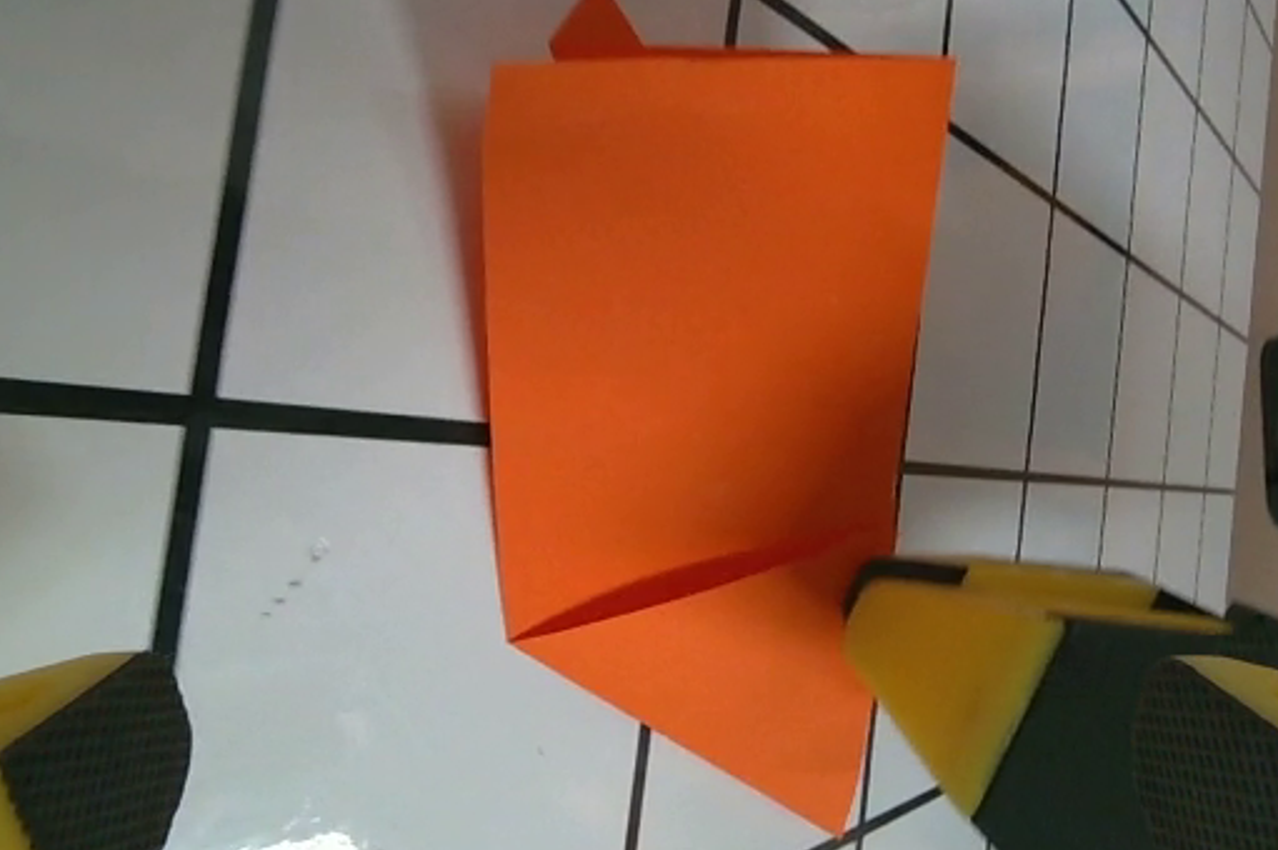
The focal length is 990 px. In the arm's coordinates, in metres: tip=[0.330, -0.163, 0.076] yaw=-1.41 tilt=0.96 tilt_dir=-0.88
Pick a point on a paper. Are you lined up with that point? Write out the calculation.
Paper: at (701, 363)
Where the gripper would land, going straight down: (281, 576)
Gap right in the image ≈ 0.071 m
Gap up in the image ≈ 0.028 m
Image right, in the arm's axes = (cos(yaw), sin(yaw)) = (cos(-1.41), sin(-1.41)) = (0.160, -0.987)
Image up, in the arm's axes = (-sin(yaw), cos(yaw)) = (0.987, 0.160)
Move = gap right * image right + gap up * image up = 0.071 * (0.160, -0.987) + 0.028 * (0.987, 0.160) = (0.039, -0.066) m
Goal = tip + move = (0.330, -0.163) + (0.039, -0.066) = (0.369, -0.229) m
Distance to move = sqrt(0.039^2 + (-0.066)^2) = 0.077 m
Lined up (within 0.02 m)? 0.077 >= 0.02, so no
